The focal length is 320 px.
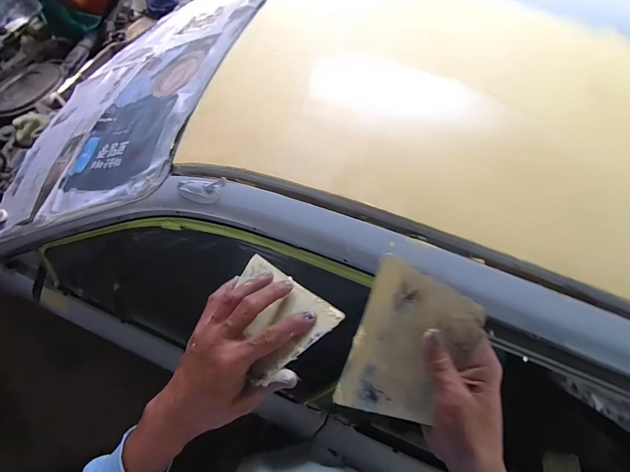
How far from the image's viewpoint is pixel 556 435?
1.12m

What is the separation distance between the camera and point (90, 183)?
2.191 ft

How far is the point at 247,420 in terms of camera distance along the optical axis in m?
0.92

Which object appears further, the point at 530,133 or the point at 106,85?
the point at 106,85

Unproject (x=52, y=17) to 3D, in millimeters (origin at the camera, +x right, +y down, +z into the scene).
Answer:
(-1245, -1038, 1501)

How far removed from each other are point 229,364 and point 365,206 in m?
0.31

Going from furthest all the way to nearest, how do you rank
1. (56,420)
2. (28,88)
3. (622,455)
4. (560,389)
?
(56,420)
(28,88)
(560,389)
(622,455)

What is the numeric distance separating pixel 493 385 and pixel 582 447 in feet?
3.97

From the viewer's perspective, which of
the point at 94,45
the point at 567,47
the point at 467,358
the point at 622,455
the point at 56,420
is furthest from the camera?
the point at 56,420

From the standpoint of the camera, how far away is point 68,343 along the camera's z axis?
72.66 inches

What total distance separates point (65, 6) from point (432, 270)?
6.767ft

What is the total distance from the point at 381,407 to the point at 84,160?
2.639 feet

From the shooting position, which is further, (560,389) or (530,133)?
(560,389)

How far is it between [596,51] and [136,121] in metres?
0.94

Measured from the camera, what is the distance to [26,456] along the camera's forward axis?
164.1 centimetres

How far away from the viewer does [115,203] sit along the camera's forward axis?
595mm

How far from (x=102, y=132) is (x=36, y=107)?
29.29 inches

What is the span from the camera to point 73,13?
5.051 feet

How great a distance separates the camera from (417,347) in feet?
0.93

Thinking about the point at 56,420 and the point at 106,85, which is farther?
the point at 56,420

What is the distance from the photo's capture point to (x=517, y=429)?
4.017ft

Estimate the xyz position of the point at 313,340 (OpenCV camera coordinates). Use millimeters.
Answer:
(-1, 91, 276)

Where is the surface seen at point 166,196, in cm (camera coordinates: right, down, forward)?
(-25.7, -6.8, 54.8)
